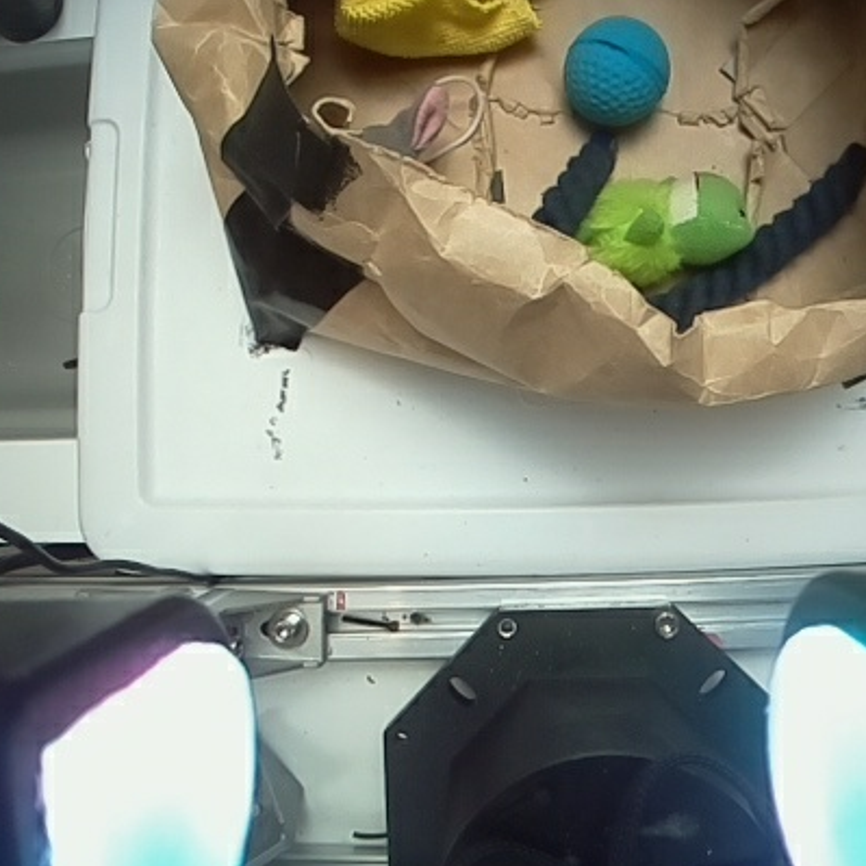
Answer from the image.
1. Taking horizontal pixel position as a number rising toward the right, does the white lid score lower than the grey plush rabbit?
no
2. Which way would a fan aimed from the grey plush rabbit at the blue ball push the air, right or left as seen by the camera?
right
